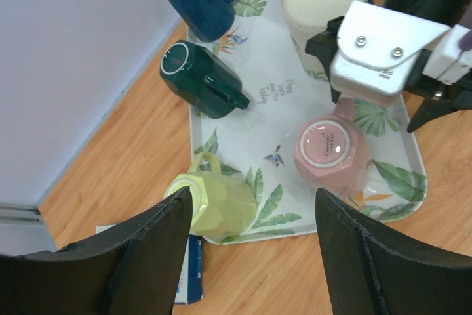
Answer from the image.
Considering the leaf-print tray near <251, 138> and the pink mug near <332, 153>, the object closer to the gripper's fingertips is the pink mug.
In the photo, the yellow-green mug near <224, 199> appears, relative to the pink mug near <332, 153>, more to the left.
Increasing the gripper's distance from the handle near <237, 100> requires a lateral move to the right.
